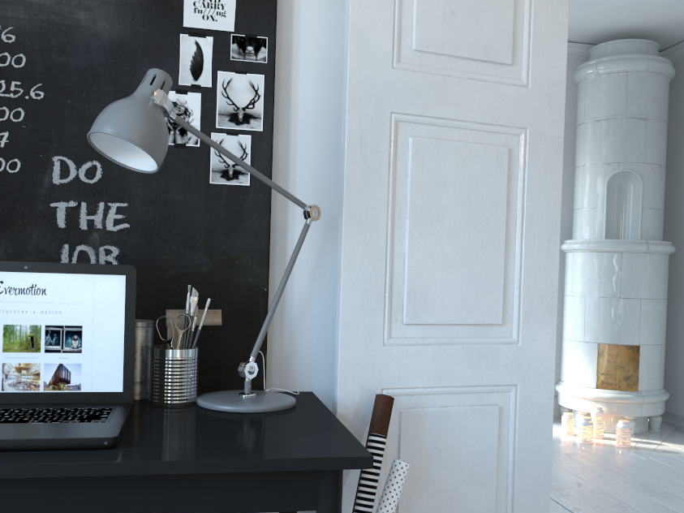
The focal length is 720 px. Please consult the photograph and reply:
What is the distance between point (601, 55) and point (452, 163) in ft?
12.2

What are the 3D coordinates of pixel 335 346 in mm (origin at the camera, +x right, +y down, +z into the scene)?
(-17, 231, 1844)

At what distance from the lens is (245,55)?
1.90 metres

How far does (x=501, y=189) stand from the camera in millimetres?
1993

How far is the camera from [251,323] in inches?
74.6

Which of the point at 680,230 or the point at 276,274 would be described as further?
the point at 680,230

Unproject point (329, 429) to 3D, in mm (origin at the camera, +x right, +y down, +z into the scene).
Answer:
(-26, 344, 1414)

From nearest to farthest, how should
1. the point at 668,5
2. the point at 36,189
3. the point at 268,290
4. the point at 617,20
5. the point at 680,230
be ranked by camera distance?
the point at 36,189, the point at 268,290, the point at 668,5, the point at 617,20, the point at 680,230

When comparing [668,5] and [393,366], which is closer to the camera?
[393,366]

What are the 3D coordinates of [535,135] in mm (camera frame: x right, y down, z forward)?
(542, -337, 2031)

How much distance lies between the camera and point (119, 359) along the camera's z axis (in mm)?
1515

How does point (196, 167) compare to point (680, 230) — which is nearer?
point (196, 167)

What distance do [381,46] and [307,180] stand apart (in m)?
0.40

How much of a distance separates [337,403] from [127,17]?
43.8 inches

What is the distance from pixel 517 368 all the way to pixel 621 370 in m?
3.22

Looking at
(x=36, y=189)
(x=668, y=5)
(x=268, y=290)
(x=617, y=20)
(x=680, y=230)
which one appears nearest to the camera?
(x=36, y=189)

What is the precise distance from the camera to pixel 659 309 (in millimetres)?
4932

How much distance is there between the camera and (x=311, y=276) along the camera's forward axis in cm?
199

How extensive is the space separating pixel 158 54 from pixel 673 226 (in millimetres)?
4644

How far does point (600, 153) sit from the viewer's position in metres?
5.04

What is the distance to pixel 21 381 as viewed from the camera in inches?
58.1

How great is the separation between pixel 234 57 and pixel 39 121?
0.51m

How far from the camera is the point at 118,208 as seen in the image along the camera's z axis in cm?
183
